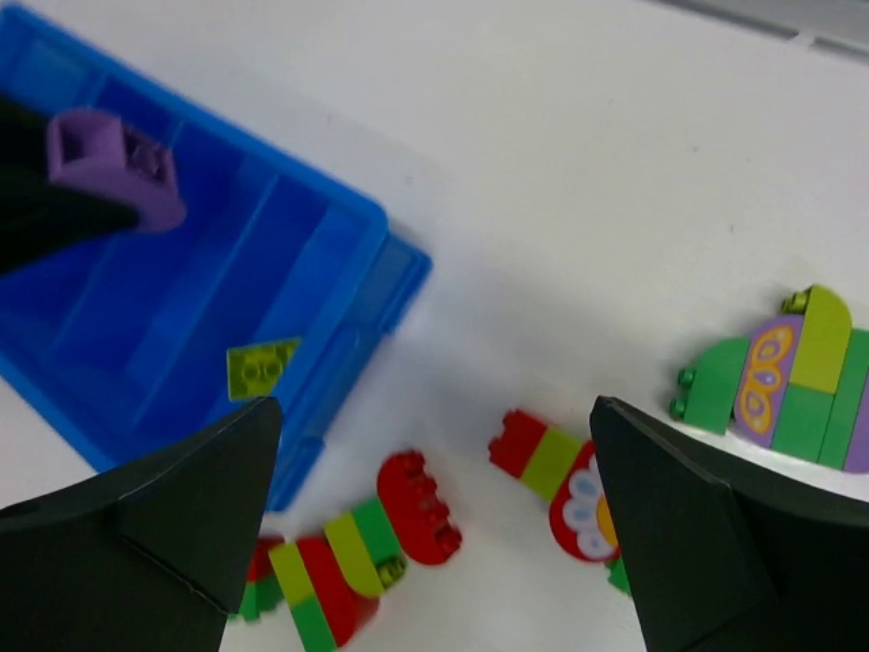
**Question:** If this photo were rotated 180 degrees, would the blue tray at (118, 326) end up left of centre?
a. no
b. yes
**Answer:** a

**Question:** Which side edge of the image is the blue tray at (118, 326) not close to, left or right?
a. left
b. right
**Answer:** b

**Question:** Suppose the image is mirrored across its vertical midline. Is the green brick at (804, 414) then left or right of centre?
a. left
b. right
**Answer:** a

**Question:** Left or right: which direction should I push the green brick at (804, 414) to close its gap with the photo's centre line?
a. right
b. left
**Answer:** b

